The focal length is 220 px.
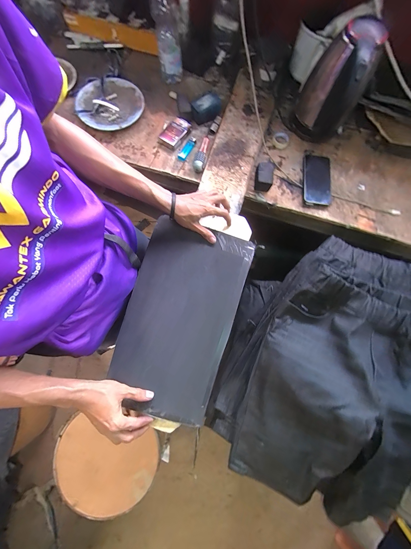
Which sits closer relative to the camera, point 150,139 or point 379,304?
point 379,304

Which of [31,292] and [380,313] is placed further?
[380,313]

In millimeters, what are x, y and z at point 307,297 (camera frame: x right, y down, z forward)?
(242, 54, 513)

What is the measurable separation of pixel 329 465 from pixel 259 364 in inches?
9.31

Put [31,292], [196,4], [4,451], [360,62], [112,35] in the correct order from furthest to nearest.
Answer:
[4,451] > [112,35] > [196,4] > [360,62] > [31,292]

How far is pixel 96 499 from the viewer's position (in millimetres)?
728

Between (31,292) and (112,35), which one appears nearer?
(31,292)

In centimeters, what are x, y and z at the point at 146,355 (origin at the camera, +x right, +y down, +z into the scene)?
(-13.1, 18.1, 48.3)

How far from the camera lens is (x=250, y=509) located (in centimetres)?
109.6

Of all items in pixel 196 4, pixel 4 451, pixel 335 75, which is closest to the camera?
pixel 335 75

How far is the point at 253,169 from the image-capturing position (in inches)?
24.21

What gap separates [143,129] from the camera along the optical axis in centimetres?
65.8

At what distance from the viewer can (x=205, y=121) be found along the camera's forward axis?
0.655m

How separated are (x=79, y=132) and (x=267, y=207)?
1.541ft

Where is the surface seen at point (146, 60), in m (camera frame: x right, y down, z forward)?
(-0.193, -0.697, 0.707)

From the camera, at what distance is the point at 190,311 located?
50.8 cm

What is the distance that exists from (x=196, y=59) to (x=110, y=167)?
23.36 inches

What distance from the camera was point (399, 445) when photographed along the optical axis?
17.65 inches

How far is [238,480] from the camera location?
1.137 meters

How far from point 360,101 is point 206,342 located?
0.784 meters

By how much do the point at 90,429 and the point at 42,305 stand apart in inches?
31.18

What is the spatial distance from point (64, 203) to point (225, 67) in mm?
737

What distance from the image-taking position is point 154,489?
3.704 ft
